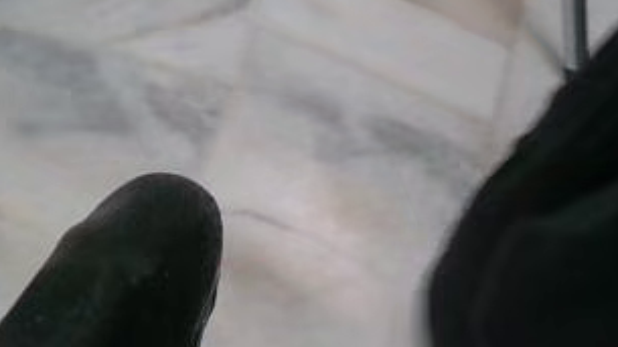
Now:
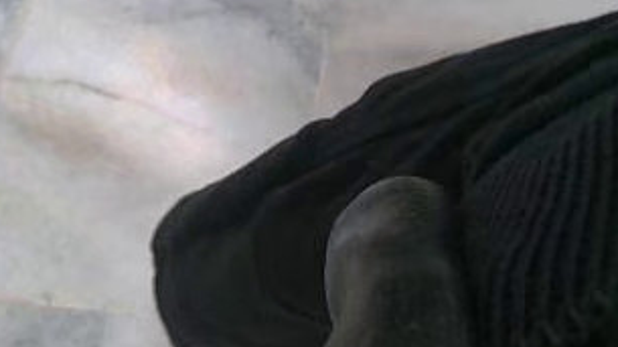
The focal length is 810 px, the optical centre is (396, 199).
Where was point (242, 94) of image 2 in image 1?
[400, 229]
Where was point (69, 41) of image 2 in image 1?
[250, 176]
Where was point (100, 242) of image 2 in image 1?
out of view
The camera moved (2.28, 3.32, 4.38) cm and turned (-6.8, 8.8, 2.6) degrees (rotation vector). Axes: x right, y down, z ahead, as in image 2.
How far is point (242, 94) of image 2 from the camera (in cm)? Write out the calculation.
In image 1: (400, 229)
Lens distortion: small
With the camera's turn undone = (400, 229) rotated by (6.8, -8.8, -2.6) degrees = (274, 135)
Disparity in y = 135 − 94 = 41 px
Pixels from centre = 135 − 199 = -64 px
Depth = (focal length × move down − pixels from centre × move ahead) / disparity = (810 × 3.32 − (-64) × 4.38) / 41 = (2689.2 − (-280.32)) / 41 = 2969.52 / 41 = 72.4 cm
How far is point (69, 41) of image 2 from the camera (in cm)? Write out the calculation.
In image 1: (250, 176)
Lens distortion: small
With the camera's turn undone = (250, 176) rotated by (6.8, -8.8, -2.6) degrees = (111, 86)
Disparity in y = 86 − 41 = 45 px
Pixels from centre = 86 − 199 = -113 px
Depth = (focal length × move down − pixels from centre × move ahead) / disparity = (810 × 3.32 − (-113) × 4.38) / 45 = (2689.2 − (-494.94)) / 45 = 3184.14 / 45 = 70.8 cm
